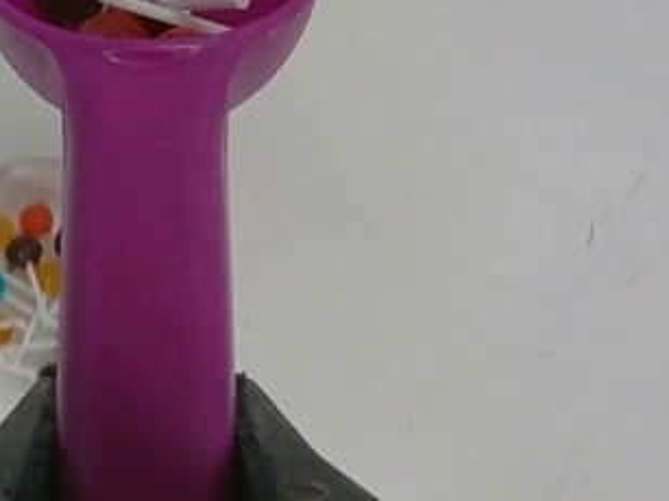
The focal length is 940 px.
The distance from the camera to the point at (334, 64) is 454 millimetres.
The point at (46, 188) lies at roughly 380 millimetres from the camera.
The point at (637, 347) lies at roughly 476 millimetres from the camera.
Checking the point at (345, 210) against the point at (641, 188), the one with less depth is the point at (345, 210).
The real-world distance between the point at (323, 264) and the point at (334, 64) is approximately 99 millimetres.
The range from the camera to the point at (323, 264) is 423 millimetres.
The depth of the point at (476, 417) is 432 millimetres.
